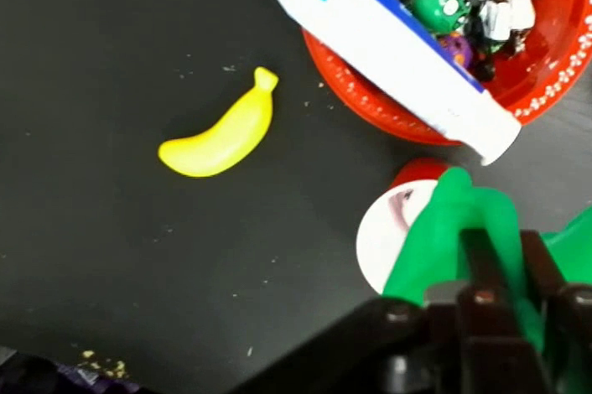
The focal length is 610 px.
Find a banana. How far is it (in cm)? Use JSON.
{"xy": [203, 154], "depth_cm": 40.8}
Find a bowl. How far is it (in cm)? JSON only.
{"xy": [538, 75], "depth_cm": 36.5}
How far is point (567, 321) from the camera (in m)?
0.121
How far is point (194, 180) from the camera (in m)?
0.442
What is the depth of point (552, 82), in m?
0.360
